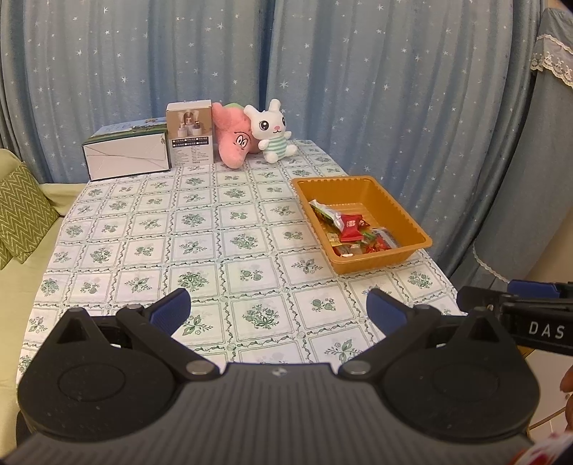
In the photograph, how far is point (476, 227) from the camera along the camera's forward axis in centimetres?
118.5

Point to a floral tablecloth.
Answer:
[199, 246]

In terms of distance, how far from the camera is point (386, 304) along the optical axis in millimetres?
111

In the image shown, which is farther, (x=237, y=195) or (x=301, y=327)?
(x=237, y=195)

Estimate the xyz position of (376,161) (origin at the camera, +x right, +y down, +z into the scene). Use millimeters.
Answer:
(391, -306, 1091)

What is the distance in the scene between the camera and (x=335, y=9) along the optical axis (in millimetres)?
712

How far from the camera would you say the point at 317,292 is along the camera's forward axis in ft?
1.430

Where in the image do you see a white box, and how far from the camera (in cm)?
(126,157), 65.9 cm

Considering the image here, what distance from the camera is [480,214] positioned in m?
1.142

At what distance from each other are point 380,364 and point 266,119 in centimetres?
76.9

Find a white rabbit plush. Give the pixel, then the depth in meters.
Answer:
(273,132), 0.749 meters

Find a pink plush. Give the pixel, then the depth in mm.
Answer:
(233, 139), 751 mm

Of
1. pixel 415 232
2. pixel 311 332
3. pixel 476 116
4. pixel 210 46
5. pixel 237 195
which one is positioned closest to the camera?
pixel 311 332

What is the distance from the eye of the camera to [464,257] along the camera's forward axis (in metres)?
1.287

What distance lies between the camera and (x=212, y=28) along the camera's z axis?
743 millimetres

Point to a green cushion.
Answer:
(20, 211)

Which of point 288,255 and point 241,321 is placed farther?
point 288,255

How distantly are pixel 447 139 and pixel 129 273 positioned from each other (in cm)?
130.0

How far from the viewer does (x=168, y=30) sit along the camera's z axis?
0.726 m

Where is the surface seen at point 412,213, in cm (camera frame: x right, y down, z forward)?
(67.2, -9.6, 131.9)

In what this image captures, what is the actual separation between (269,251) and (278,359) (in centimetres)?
21.8

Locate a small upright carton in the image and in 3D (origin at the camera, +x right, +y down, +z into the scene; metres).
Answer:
[191, 133], at (-0.274, -0.285, 0.703)

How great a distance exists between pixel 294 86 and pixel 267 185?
437mm
